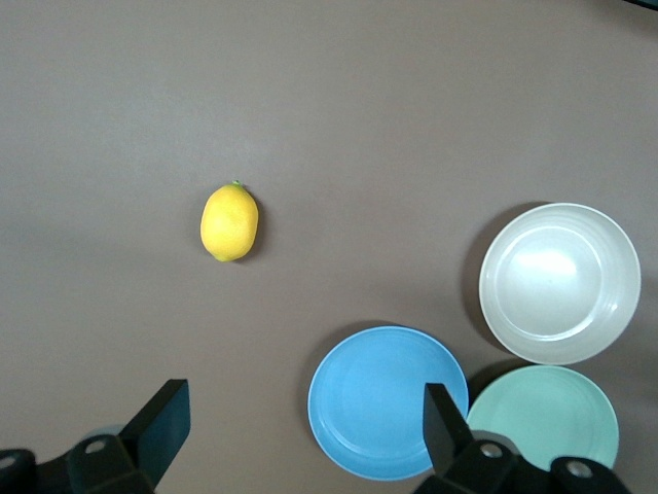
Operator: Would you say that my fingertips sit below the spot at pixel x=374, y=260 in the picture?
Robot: yes
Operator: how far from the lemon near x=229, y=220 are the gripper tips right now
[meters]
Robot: 0.303m
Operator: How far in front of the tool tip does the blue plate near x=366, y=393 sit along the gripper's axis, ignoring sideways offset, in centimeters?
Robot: 33.0cm
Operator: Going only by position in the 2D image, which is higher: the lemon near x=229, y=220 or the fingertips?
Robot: the lemon near x=229, y=220
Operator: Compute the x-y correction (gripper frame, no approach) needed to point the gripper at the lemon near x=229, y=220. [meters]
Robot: 0.102m to the left, then 0.072m up
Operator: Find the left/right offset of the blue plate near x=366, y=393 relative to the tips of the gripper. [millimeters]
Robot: 53mm to the right
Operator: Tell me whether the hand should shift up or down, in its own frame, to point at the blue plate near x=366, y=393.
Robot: down
